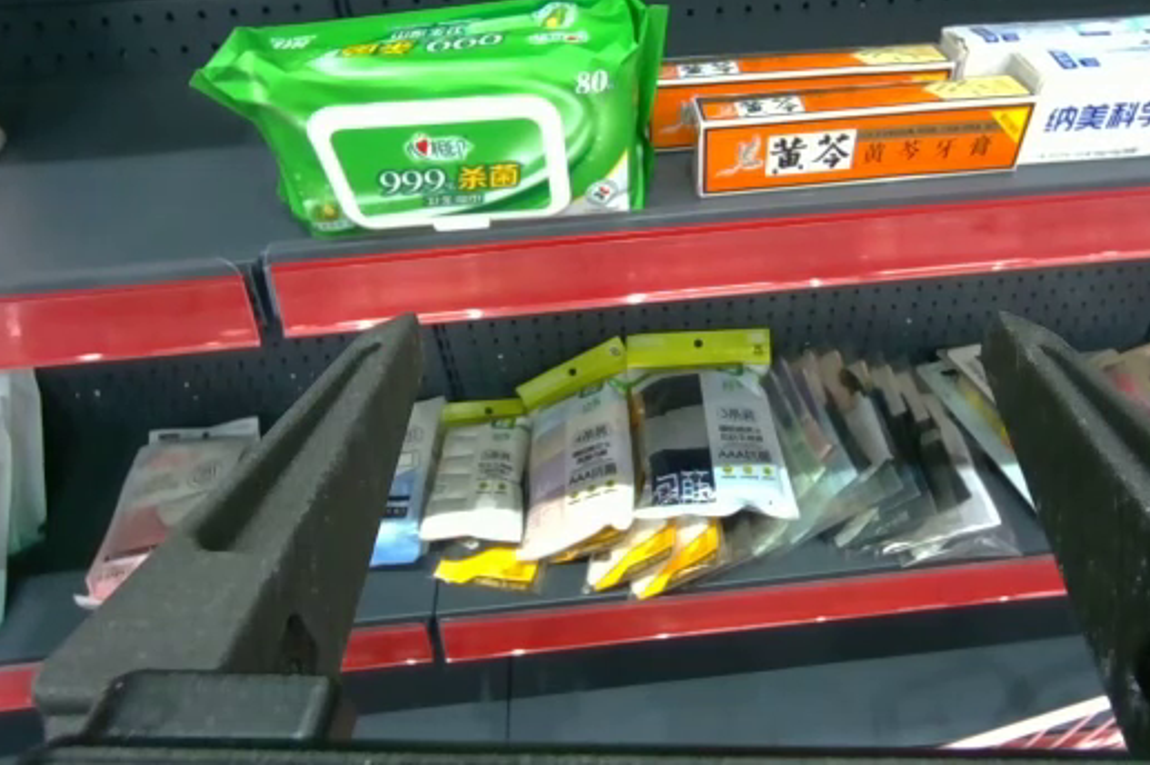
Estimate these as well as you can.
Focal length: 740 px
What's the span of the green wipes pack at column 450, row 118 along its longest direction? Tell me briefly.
Somewhere around 7.3 in.

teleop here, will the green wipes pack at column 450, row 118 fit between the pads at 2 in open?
no

